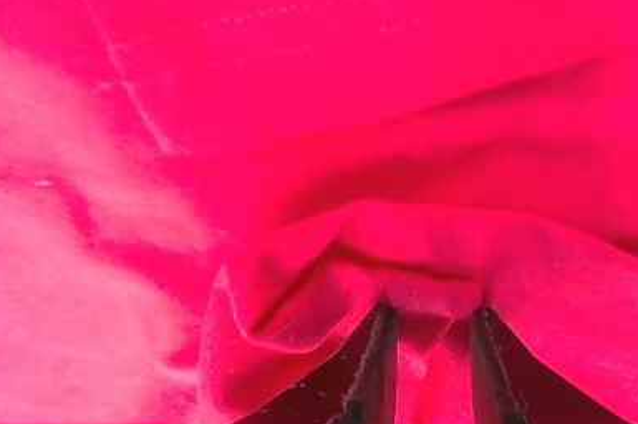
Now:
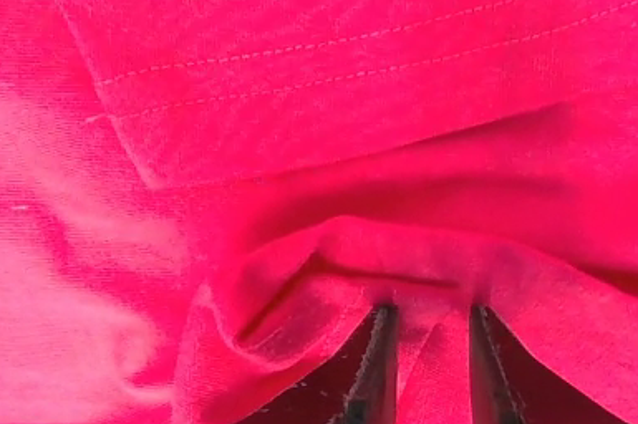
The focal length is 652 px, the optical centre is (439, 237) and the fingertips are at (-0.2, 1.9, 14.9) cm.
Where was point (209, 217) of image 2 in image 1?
[232, 188]
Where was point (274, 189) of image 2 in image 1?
[297, 158]
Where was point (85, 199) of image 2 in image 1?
[107, 171]
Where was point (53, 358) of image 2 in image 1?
[85, 334]
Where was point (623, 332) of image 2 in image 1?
out of view
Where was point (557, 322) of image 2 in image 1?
[596, 302]
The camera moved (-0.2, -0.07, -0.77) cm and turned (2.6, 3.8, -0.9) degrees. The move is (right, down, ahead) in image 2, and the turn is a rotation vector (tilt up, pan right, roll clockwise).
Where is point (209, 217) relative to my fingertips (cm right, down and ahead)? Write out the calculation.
In image 1: (232, 188)
Lens distortion: small
Without the rotation = (232, 188) rotated by (-2.6, -3.8, 0.9) degrees = (184, 213)
Parallax in x = 184 - 209 = -25 px
Pixels from centre = 184 - 439 = -255 px
Depth = (focal length * move right - pixels from centre * move ahead) / parallax = (652 * (-0.2) - (-255) * (-0.77)) / (-25) = (-130.4 - 196.35) / (-25) = -326.75 / (-25) = 13.1 cm
Right of the camera = (x - centre x) * depth / focal length = (209 - 439) * 13.1 / 652 = -4.6 cm
Down from the camera = (y - centre y) * depth / focal length = (217 - 237) * 13.1 / 652 = -0.4 cm
Offset = (right, down, depth) - fingertips = (-4.6, -0.4, 13.1) - (-0.2, 1.9, 14.9) = (-4.4, -2.3, -1.8) cm
Between the fingers? no
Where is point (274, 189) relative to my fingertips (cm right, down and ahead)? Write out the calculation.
In image 1: (297, 158)
Lens distortion: small
Without the rotation = (297, 158) rotated by (-2.6, -3.8, 0.9) degrees = (253, 184)
Parallax in x = 253 - 274 = -21 px
Pixels from centre = 253 - 439 = -186 px
Depth = (focal length * move right - pixels from centre * move ahead) / parallax = (652 * (-0.2) - (-186) * (-0.77)) / (-21) = (-130.4 - 143.22) / (-21) = -273.62 / (-21) = 13.0 cm
Right of the camera = (x - centre x) * depth / focal length = (274 - 439) * 13.0 / 652 = -3.3 cm
Down from the camera = (y - centre y) * depth / focal length = (189 - 237) * 13.0 / 652 = -1.0 cm
Offset = (right, down, depth) - fingertips = (-3.3, -1.0, 13.0) - (-0.2, 1.9, 14.9) = (-3.1, -2.9, -1.9) cm
Between the fingers? no
